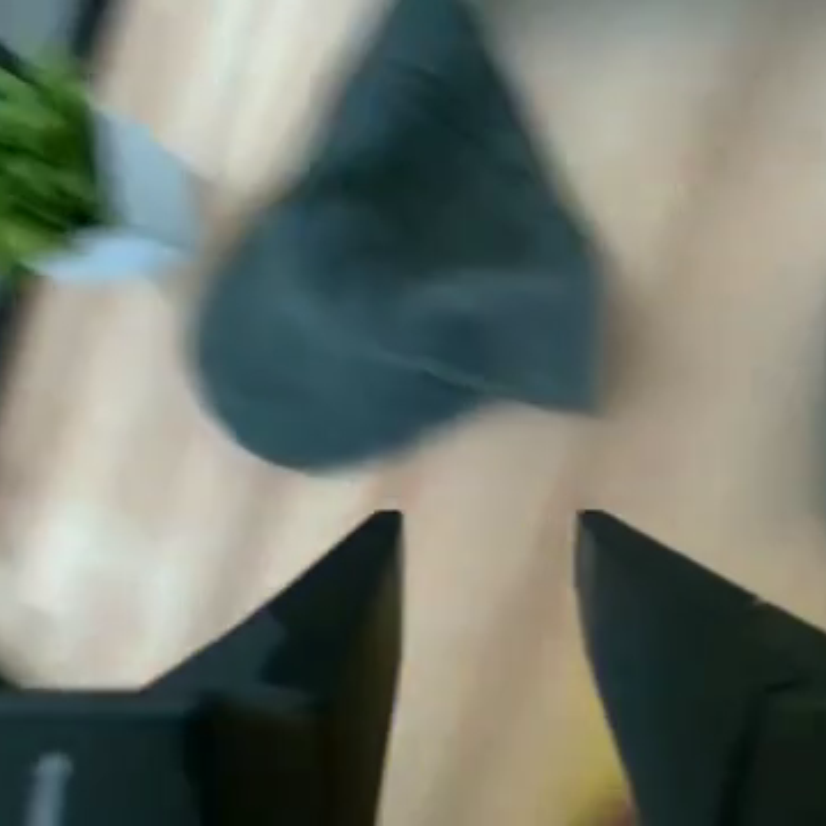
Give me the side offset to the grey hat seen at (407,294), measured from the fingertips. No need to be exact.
left by 0.02 m

